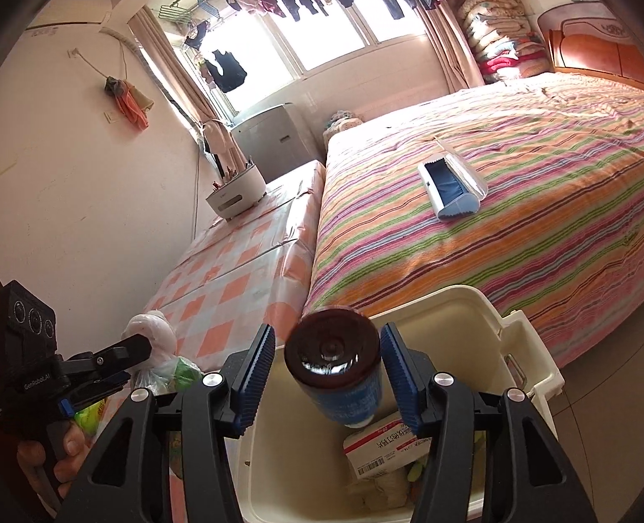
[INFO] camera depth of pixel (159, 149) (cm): 112.8
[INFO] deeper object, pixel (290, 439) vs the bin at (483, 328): pixel (290, 439)
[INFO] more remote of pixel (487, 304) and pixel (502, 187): pixel (502, 187)
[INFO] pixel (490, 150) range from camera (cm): 34.1
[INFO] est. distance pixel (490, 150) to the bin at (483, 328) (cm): 34.2
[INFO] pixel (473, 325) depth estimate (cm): 17.6
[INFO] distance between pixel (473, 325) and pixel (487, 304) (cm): 2.7
